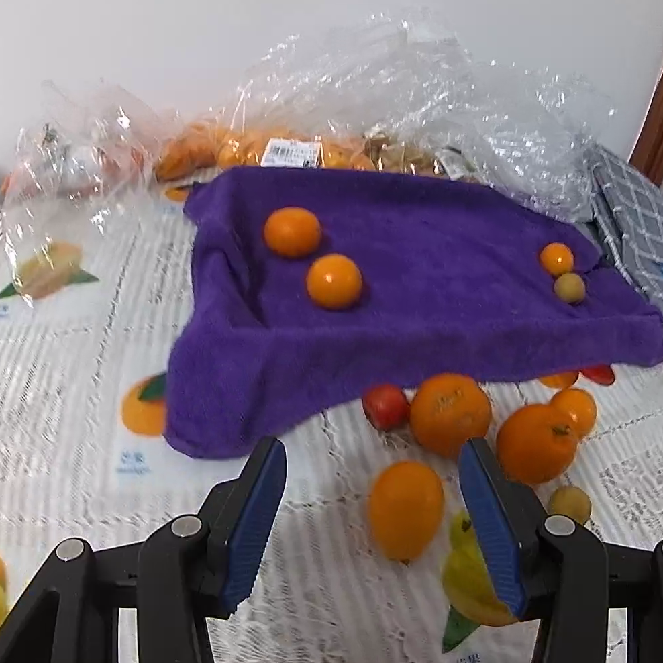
- To slide the purple terry towel at (459, 294) away from the centre of the photo, which side of it should I push, left or right?
= left
- For the part of the purple terry towel at (459, 294) to be kept by the crop, which half of the frame should be trimmed off, right or left?
= left
